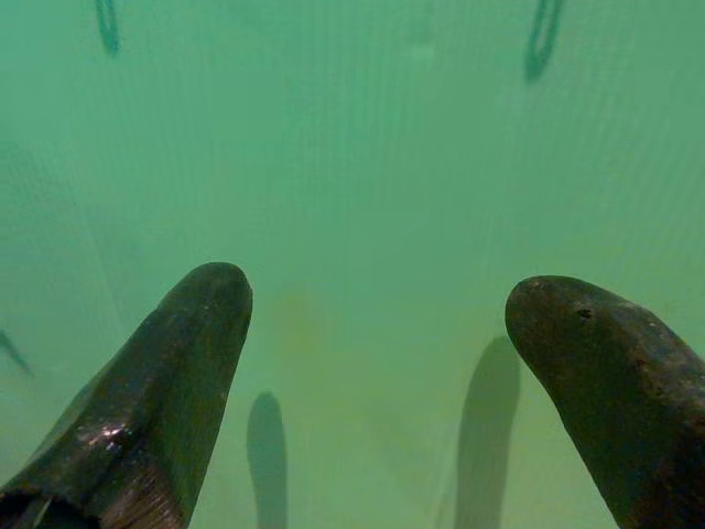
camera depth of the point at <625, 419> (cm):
6.8
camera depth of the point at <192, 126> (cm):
14.1
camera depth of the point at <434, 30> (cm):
11.2
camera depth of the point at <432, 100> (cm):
12.0
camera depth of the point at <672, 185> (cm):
11.6
